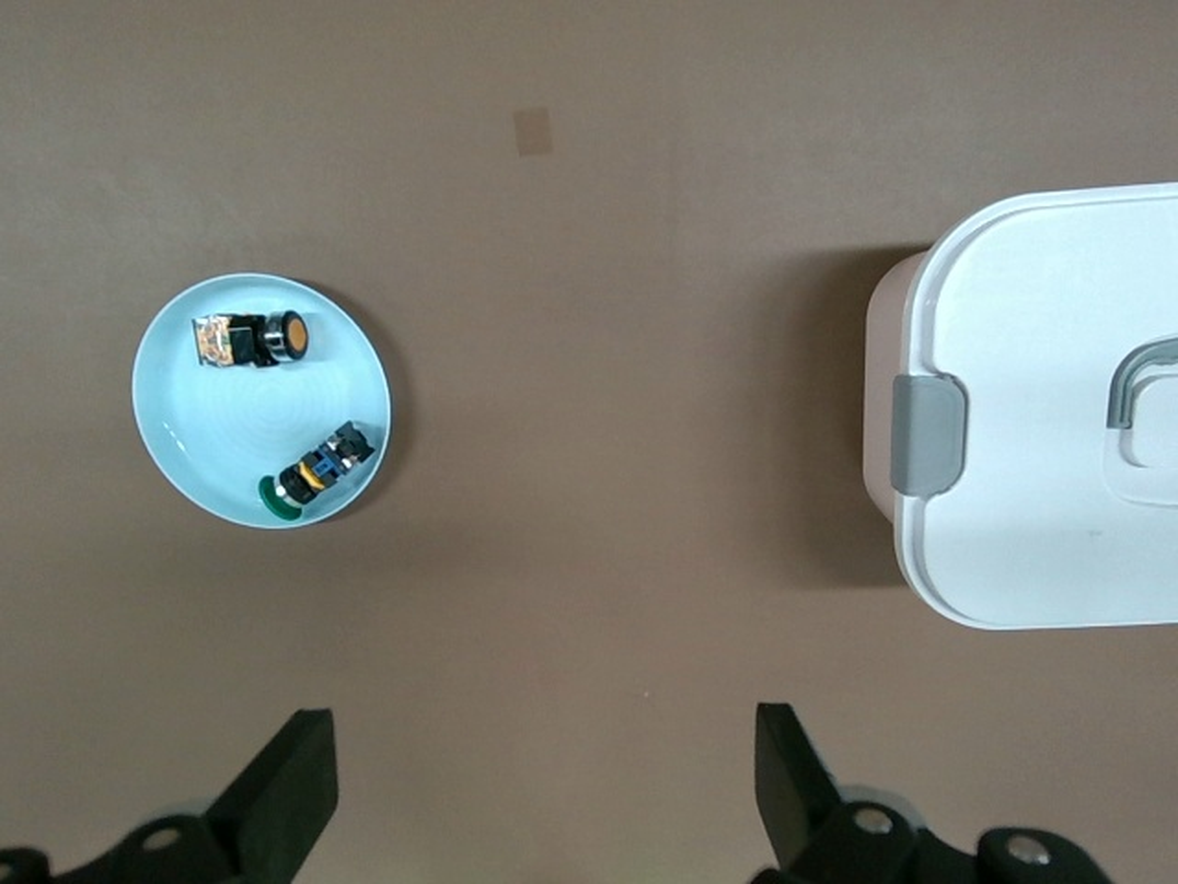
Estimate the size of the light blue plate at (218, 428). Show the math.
Actual size ≈ 18.6 cm
Opposite edges: (167, 306), (357, 496)
Size in the image = sqrt((357 - 167)^2 + (496 - 306)^2) = 269 px
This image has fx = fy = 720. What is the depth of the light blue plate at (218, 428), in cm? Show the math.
Distance = focal length * actual size / size in the image = 720 * 18.6 / 269 = 49.8 cm
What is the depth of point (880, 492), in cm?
45.5
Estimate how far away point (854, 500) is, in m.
0.54
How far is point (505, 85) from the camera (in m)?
0.48
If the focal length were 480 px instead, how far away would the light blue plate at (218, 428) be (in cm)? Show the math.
Distance = focal length * actual size / size in the image = 480 * 18.6 / 269 = 33.2 cm
